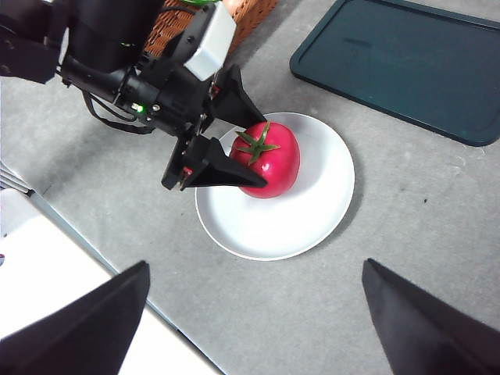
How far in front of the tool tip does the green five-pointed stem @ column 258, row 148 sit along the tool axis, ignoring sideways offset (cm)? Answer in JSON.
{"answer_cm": 22.5}
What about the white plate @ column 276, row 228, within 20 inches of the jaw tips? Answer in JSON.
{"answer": true}
